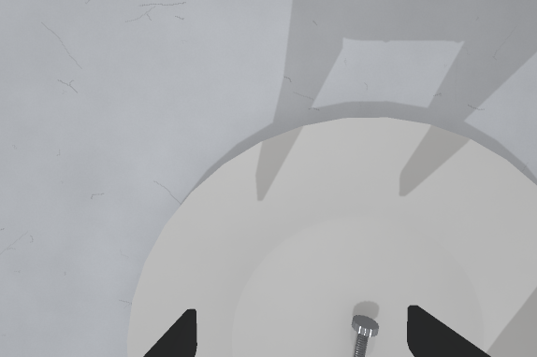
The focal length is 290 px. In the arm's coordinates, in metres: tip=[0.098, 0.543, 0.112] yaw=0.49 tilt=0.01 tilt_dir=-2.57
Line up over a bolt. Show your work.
Bolt: at (364, 331)
Spot straight below the gripper: (291, 255)
Gap right in the image: about 0.038 m
Gap up in the image: about -0.036 m
Image right, in the arm's axes = (cos(yaw), sin(yaw)) = (cos(0.49), sin(0.49)) = (0.882, 0.471)
Image up, in the arm's axes = (-sin(yaw), cos(yaw)) = (-0.471, 0.882)
Move = gap right * image right + gap up * image up = 0.038 * (0.882, 0.471) + (-0.036) * (-0.471, 0.882) = (0.050, -0.014) m
Target = tip + move = (0.098, 0.543) + (0.050, -0.014) = (0.148, 0.529) m
Distance to move = sqrt(0.050^2 + (-0.014)^2) = 0.052 m
Already lined up (within 0.02 m)? 0.052 >= 0.02, so no
